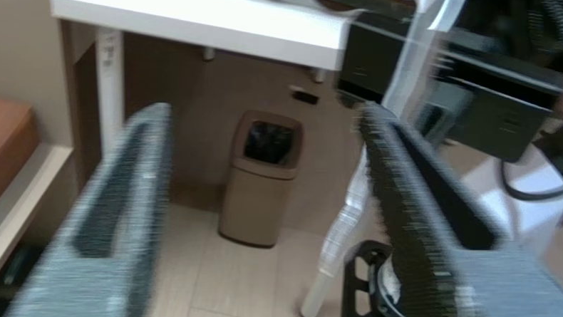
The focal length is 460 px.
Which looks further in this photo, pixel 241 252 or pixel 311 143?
pixel 311 143

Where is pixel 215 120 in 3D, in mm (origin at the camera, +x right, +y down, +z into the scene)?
(-226, -127, 1549)

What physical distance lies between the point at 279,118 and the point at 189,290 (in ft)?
1.538

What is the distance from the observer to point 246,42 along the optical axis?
61.3 centimetres

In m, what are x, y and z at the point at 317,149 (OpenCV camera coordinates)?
(0.111, -0.029, 1.540)

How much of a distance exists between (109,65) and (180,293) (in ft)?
1.969

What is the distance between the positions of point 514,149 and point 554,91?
35mm

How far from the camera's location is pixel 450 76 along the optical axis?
244 millimetres

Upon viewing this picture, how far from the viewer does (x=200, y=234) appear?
1.206 m

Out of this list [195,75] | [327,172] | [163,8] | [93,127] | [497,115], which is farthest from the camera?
[195,75]

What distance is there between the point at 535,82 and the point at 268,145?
3.119ft

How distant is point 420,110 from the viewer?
24.3cm

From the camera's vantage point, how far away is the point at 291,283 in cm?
116.3

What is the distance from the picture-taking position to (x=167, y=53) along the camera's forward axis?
179.3 centimetres

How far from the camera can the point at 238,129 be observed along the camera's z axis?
3.659 ft

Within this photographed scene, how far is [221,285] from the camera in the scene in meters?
1.117

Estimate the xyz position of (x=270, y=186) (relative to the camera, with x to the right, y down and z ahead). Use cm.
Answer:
(-2.9, 6.3, 106.6)

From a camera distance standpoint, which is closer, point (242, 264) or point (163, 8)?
point (163, 8)

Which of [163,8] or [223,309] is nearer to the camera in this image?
[163,8]

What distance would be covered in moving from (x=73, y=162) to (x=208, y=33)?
382mm

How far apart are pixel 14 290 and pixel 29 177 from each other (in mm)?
316

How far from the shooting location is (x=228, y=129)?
152.5cm

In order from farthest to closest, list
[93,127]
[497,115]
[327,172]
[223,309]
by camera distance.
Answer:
[327,172] → [223,309] → [93,127] → [497,115]
